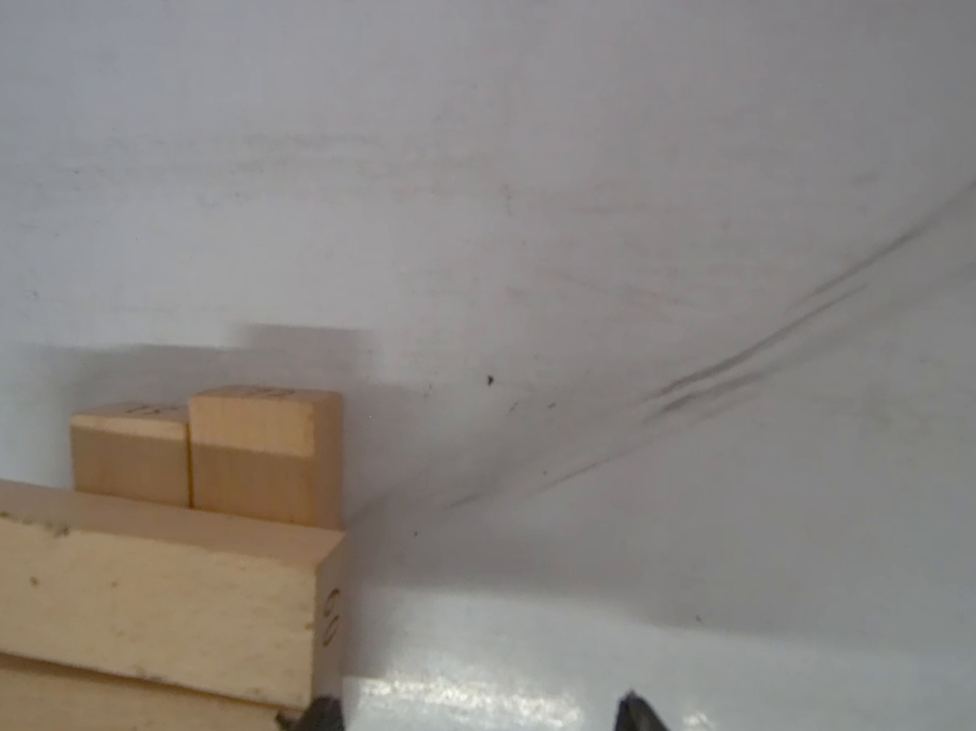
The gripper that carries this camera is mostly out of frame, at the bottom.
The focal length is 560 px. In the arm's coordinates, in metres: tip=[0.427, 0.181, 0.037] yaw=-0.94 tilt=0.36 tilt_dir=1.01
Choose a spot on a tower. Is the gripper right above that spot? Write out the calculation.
Tower: pixel (119, 596)
Where the gripper would land: (485, 650)
Offset right in the picture ~ -0.058 m
Offset up in the picture ~ 0.022 m
Picture right, in the arm's axes = (cos(yaw), sin(yaw)) = (cos(-0.94), sin(-0.94)) = (0.590, -0.808)
Picture up, in the arm's axes = (-sin(yaw), cos(yaw)) = (0.808, 0.590)
Move = offset right * picture right + offset up * picture up = -0.058 * (0.590, -0.808) + 0.022 * (0.808, 0.590) = (-0.016, 0.060) m
New position = tip + move = (0.427, 0.181) + (-0.016, 0.060) = (0.411, 0.241) m
Distance to move = sqrt((-0.016)**2 + 0.060**2) = 0.062 m
Lined up (within 0.02 m)? 0.062 >= 0.02, so no
